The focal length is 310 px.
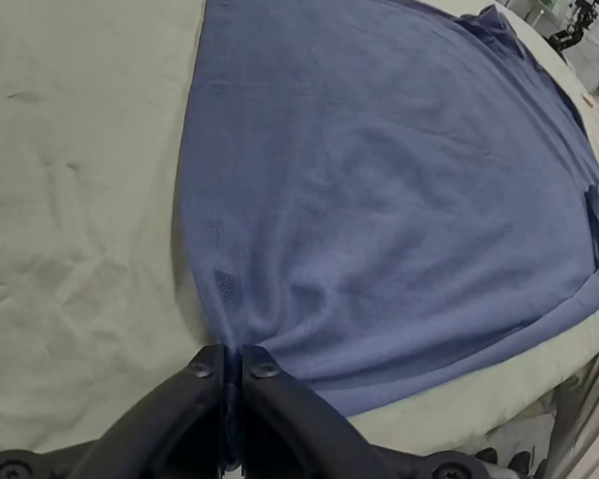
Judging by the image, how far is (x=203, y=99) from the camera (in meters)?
0.182

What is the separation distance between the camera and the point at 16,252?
0.110m

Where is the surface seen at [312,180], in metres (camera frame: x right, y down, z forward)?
(0.008, -0.036, 0.187)

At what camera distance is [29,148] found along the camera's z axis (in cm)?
12.5

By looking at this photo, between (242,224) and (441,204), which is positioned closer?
(242,224)

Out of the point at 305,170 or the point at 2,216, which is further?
the point at 305,170

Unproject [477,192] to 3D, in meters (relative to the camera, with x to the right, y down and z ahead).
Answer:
(0.155, -0.036, 0.240)

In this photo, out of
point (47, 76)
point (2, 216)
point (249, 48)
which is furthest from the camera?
point (249, 48)

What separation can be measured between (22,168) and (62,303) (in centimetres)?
8.2

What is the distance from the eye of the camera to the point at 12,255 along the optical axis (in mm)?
108

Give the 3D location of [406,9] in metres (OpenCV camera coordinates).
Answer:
(0.176, -0.325, 0.357)

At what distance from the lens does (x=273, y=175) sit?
0.180 meters

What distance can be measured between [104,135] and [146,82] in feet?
0.172

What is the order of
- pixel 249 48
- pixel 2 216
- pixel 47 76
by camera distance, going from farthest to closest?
pixel 249 48 > pixel 47 76 > pixel 2 216

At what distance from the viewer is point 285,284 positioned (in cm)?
16.1

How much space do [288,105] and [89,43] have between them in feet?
0.551

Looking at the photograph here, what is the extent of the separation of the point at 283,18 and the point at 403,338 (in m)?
0.287

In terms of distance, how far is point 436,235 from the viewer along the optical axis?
0.210 metres

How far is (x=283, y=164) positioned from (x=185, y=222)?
0.070 meters

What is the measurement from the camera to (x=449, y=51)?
0.334 metres

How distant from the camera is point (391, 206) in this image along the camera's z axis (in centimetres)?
20.3

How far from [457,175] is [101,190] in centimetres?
25.9

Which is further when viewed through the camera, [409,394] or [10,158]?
[409,394]
